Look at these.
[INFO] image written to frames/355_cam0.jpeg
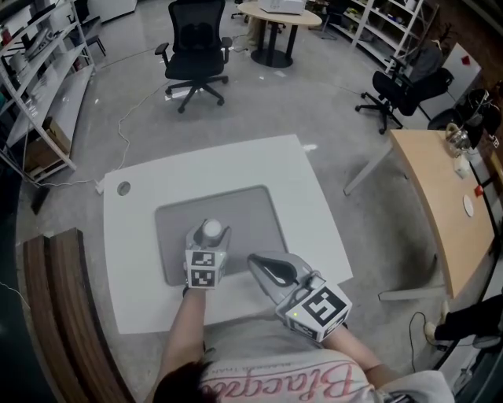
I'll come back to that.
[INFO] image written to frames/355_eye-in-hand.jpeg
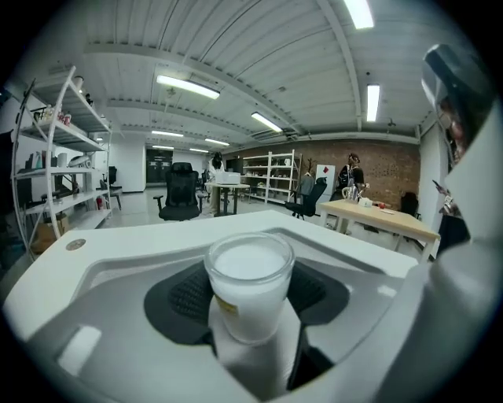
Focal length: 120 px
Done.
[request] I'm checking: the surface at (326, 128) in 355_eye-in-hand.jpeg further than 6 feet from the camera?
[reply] yes
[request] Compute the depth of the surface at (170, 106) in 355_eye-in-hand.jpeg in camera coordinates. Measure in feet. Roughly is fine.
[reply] 6 feet
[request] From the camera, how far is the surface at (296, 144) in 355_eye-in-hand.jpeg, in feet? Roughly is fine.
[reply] 10 feet
